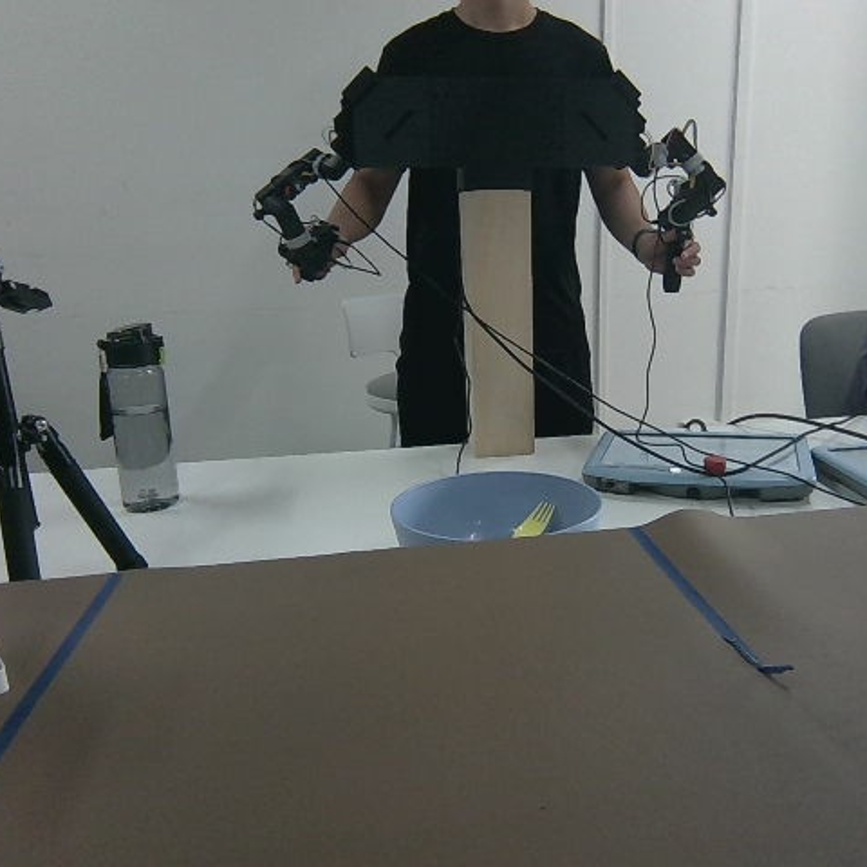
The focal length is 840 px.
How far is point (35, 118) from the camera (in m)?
2.13
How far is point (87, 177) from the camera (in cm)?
218.3
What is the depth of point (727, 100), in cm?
252.3
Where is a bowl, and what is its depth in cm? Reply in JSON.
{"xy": [474, 506], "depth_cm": 84.6}
